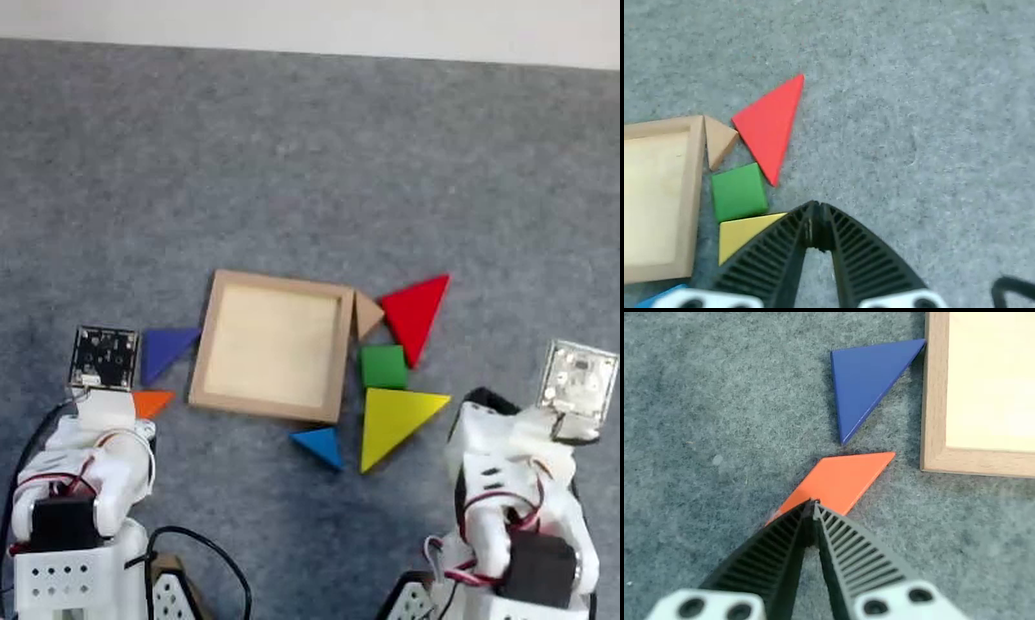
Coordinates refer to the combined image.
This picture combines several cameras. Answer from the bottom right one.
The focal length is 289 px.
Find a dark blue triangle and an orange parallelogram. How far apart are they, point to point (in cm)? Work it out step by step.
Dark blue triangle: pixel (870, 375), depth ≈ 13.9 cm
Orange parallelogram: pixel (839, 483), depth ≈ 13.1 cm
Gap across the image ≈ 5.3 cm
Depth gap = 13.9 - 13.1 = 0.8 cm
Straight-line distance = √(gap across the image² + depth gap²) = √(5.3² + 0.8²) = 5.4 cm
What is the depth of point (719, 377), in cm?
15.6
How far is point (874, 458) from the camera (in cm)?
13.2
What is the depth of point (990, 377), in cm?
13.9
